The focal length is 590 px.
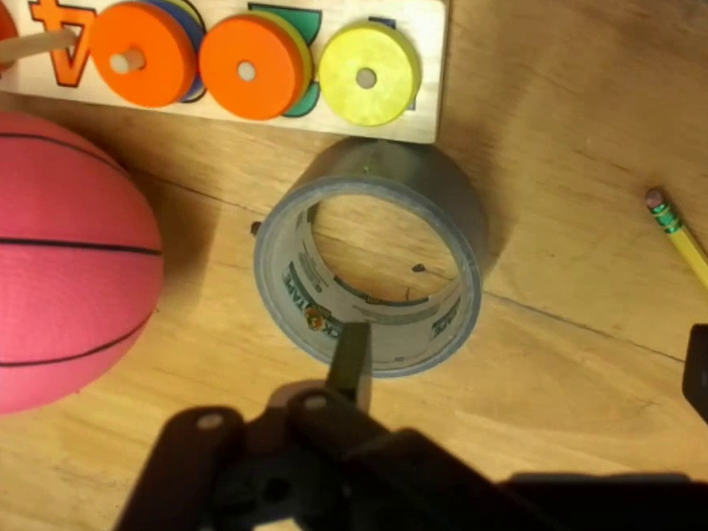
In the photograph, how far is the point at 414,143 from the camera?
24.0 cm

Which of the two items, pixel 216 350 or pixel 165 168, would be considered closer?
pixel 165 168

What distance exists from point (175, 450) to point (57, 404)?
33.0cm

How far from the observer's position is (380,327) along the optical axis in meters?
0.27

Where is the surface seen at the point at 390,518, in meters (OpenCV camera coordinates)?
(0.006, 0.039, 0.091)

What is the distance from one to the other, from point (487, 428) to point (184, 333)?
17.3 cm

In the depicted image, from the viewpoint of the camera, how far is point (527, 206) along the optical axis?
0.808ft

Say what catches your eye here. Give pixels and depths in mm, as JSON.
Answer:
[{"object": "grey tape roll", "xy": [368, 259], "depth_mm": 280}]

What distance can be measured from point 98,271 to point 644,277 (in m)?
0.22

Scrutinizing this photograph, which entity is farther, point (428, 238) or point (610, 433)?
point (610, 433)

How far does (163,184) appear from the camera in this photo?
28.8 cm

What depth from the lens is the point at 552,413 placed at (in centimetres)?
30.0

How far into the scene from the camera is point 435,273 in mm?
275

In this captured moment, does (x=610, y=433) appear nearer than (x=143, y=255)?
No

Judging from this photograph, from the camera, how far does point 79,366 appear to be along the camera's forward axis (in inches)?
9.58

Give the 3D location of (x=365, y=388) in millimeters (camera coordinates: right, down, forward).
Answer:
(3, 28, 134)

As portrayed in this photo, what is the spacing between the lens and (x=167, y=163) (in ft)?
0.92

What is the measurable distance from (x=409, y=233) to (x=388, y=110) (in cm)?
6.6
